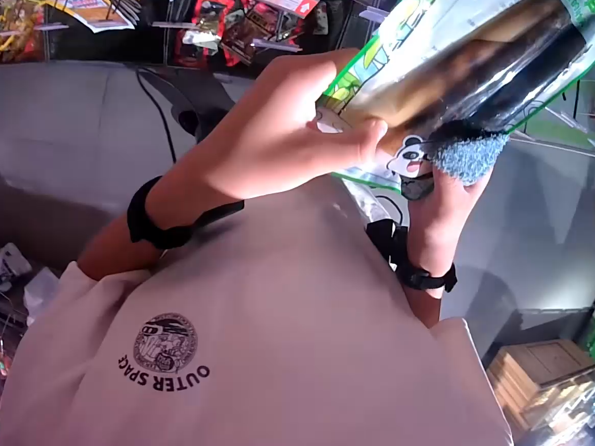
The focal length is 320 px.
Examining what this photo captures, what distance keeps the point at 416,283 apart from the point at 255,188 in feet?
0.742

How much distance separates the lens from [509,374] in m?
1.662

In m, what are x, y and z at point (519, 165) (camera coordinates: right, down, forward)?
(1.210, -0.302, 1.380)

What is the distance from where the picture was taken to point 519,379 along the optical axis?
154.9 cm

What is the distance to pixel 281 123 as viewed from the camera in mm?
165

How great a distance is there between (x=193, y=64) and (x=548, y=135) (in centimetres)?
126.5

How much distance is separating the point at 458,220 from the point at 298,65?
0.187 meters

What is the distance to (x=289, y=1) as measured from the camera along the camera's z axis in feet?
1.012

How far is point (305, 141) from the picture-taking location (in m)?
0.169

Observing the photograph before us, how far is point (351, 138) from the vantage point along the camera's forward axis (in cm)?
16.8

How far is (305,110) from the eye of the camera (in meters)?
0.166

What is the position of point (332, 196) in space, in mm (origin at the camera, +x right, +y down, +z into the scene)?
(38, -29, 336)

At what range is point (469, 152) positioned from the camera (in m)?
0.177

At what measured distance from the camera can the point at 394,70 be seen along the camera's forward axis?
0.154m

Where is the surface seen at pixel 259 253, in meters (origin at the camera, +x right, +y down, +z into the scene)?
(-0.033, 0.026, 0.268)
